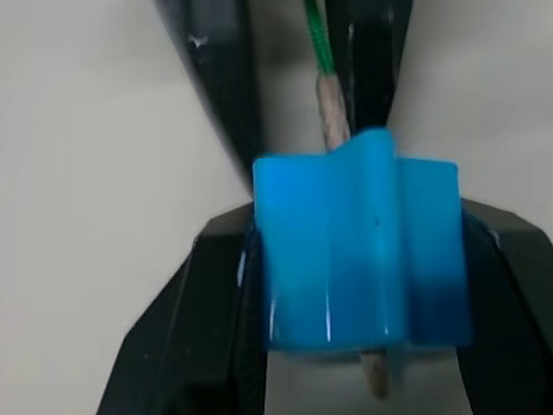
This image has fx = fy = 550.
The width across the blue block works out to 3 cm.
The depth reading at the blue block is 8 cm.
